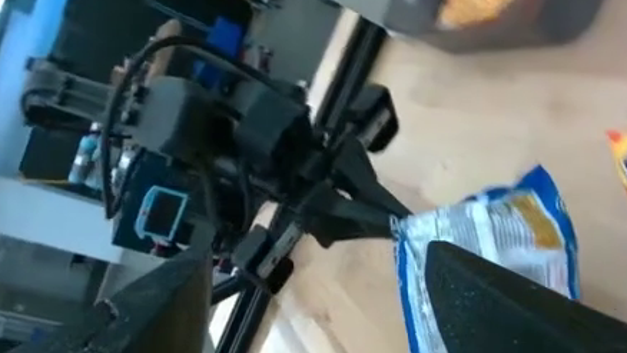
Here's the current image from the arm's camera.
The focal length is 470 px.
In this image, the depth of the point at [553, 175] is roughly 370 millimetres.
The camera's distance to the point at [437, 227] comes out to 266 millimetres.
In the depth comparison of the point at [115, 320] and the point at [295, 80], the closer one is the point at [115, 320].
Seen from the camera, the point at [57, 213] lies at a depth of 4561 millimetres.
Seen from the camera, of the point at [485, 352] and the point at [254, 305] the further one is the point at [254, 305].
